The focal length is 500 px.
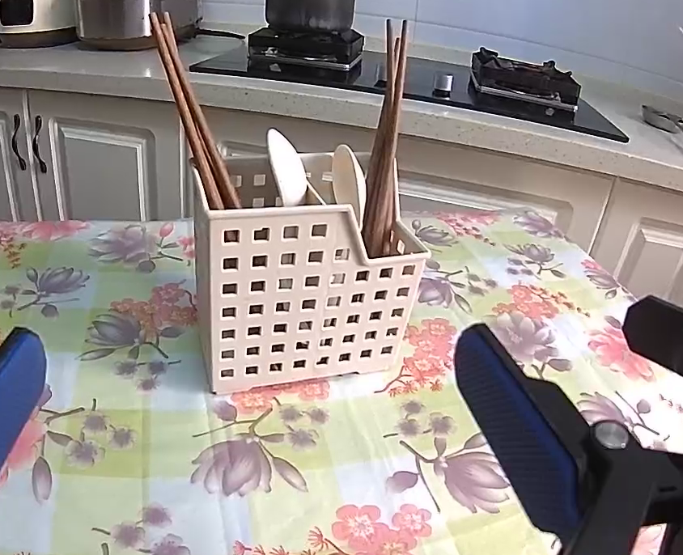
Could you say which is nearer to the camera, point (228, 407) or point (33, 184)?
point (228, 407)

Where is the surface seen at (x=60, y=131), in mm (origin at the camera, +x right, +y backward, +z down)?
(-563, -859, -284)

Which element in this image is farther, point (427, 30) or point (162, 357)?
point (427, 30)

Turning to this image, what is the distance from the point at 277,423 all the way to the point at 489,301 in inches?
10.16

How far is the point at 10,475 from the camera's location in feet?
0.797

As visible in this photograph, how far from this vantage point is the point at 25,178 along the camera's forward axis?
0.939 meters

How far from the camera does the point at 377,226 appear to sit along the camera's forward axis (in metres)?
0.354

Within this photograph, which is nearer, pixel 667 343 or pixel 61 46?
pixel 667 343

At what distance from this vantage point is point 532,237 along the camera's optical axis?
0.622 metres

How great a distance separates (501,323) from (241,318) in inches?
10.39

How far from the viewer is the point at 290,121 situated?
77.1 cm

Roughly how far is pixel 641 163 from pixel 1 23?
145.1cm

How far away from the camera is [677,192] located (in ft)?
2.353

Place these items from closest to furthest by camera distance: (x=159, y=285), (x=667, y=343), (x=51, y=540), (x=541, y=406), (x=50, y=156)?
1. (x=541, y=406)
2. (x=667, y=343)
3. (x=51, y=540)
4. (x=159, y=285)
5. (x=50, y=156)

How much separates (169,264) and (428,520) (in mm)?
332

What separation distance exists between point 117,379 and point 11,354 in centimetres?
26.5

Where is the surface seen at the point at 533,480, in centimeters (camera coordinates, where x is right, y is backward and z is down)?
(3.8, -8.6, 4.0)

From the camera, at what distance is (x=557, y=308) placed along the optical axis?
0.490 metres

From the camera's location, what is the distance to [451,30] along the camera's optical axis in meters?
1.158

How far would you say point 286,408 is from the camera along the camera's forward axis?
1.126ft

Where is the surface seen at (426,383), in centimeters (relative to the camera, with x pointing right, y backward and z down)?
(6.8, -38.4, 8.3)

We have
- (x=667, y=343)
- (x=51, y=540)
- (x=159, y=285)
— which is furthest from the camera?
(x=159, y=285)

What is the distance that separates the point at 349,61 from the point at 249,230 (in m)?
0.750
